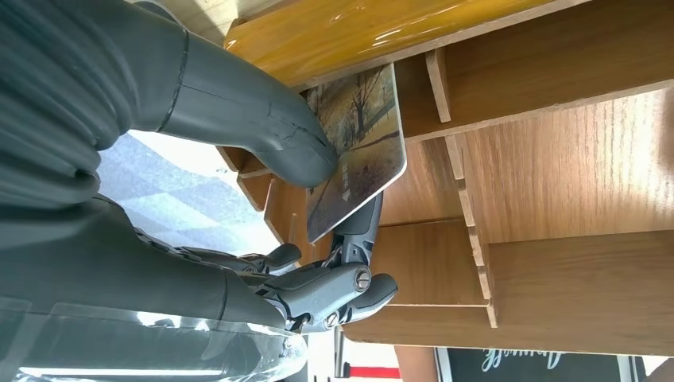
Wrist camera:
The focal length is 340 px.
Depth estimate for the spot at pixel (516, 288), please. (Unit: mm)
~185 millimetres
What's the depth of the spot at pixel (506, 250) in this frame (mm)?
~197 millimetres
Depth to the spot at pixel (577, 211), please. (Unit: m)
~0.176 metres
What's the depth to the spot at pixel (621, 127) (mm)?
~146 millimetres
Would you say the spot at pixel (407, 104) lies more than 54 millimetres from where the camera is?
Yep
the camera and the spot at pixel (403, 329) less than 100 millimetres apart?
Nope
